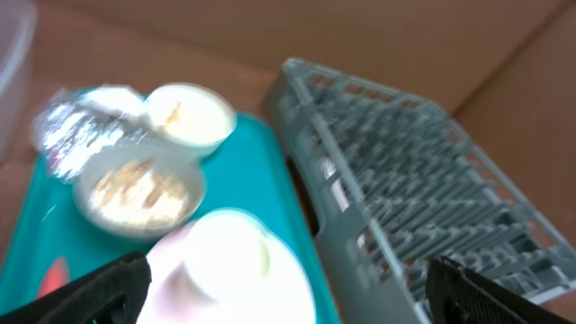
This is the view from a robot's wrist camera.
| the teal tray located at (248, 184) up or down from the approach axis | Down. |
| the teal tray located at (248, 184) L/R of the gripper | Left. |
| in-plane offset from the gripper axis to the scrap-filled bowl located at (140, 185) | Left by 0.169 m / down by 0.098 m. |
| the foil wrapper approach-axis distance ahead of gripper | 0.229 m. |
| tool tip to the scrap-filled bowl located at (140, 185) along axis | 0.216 m. |
